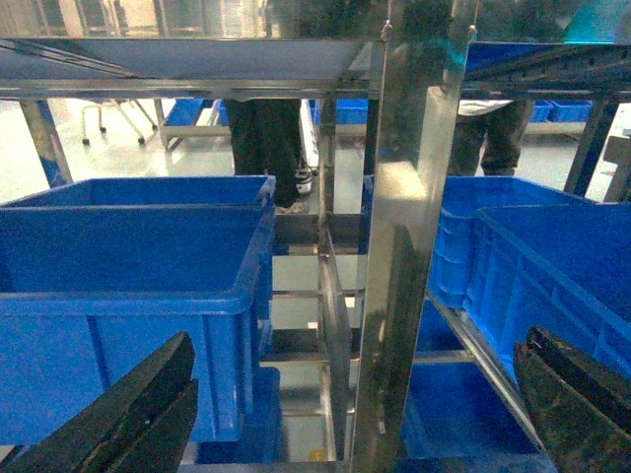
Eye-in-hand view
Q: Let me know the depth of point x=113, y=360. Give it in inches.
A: 14.5 inches
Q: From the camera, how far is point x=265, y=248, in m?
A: 0.474 metres
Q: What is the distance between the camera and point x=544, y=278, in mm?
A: 425 millimetres
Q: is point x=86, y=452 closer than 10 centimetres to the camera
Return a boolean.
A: true
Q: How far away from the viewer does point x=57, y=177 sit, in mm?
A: 935 millimetres
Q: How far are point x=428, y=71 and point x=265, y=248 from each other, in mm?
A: 327 millimetres
